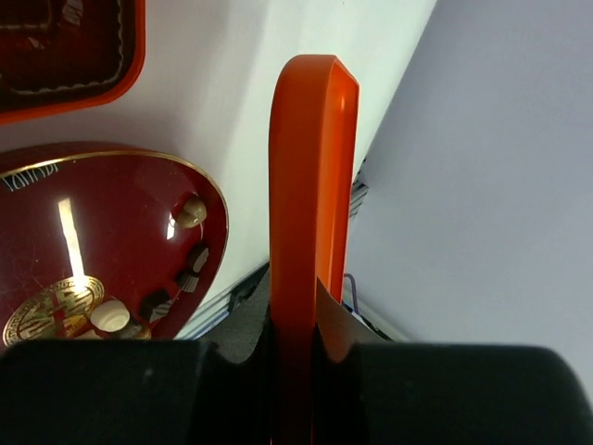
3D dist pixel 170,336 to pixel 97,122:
26.5cm.
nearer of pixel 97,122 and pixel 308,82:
Pixel 308,82.
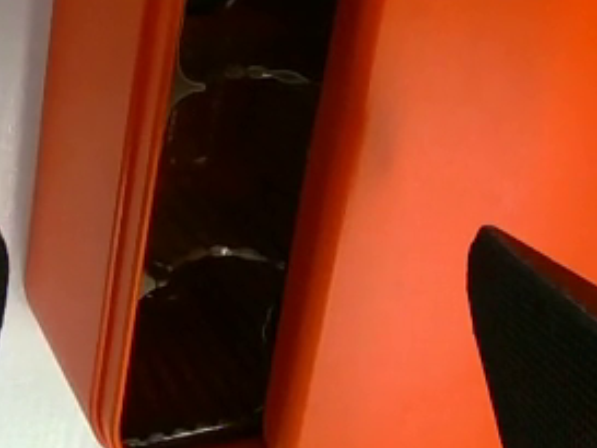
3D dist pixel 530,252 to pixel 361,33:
4.9cm.
